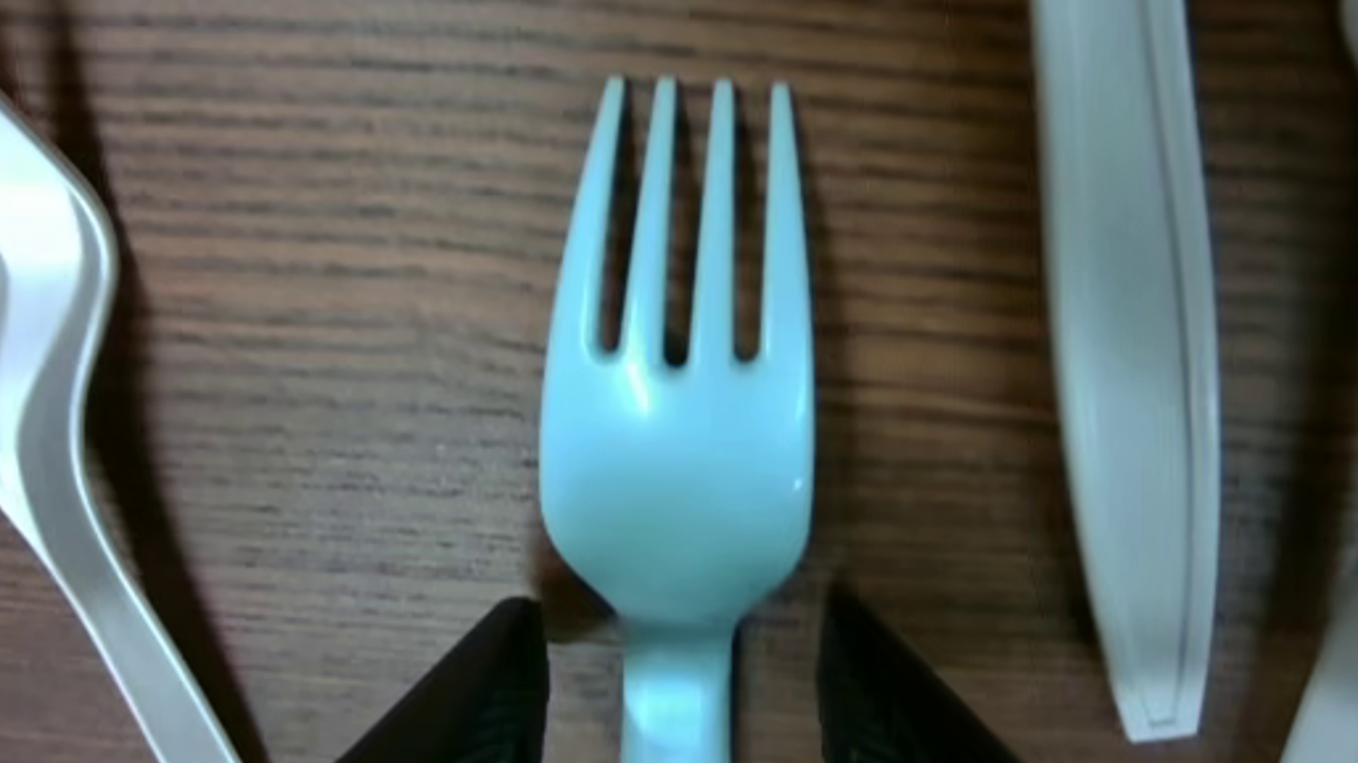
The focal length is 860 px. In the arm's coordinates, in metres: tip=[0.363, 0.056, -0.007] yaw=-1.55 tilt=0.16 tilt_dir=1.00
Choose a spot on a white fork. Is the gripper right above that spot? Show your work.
White fork: at (675, 468)
Spot straight below the gripper: (682, 638)
Offset right in the picture ≈ -0.001 m
Offset up in the picture ≈ 0.024 m
Picture right, in the arm's axes = (cos(yaw), sin(yaw)) = (cos(-1.55), sin(-1.55)) = (0.021, -1.000)
Picture up, in the arm's axes = (-sin(yaw), cos(yaw)) = (1.000, 0.021)
Move = offset right × picture right + offset up × picture up = -0.001 × (0.021, -1.000) + 0.024 × (1.000, 0.021) = (0.024, 0.002) m
Target = tip + move = (0.363, 0.056) + (0.024, 0.002) = (0.387, 0.058) m
Distance to move = √(0.024² + 0.002²) = 0.024 m
Lined up (within 0.02 m)? 0.024 ≥ 0.02, so no
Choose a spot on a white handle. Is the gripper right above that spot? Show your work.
White handle: at (675, 745)
Spot straight below the gripper: (682, 638)
Offset right in the picture ≈ 0.000 m
Offset up in the picture ≈ -0.009 m
Picture right, in the arm's axes = (cos(yaw), sin(yaw)) = (cos(-1.55), sin(-1.55)) = (0.021, -1.000)
Picture up, in the arm's axes = (-sin(yaw), cos(yaw)) = (1.000, 0.021)
Move = offset right × picture right + offset up × picture up = 0.000 × (0.021, -1.000) + (-0.009) × (1.000, 0.021) = (-0.009, 0.000) m
Target = tip + move = (0.363, 0.056) + (-0.009, 0.000) = (0.354, 0.056) m
Distance to move = √((-0.009)² + 0.000²) = 0.009 m
Lined up (within 0.02 m)? 0.009 < 0.02, so yes
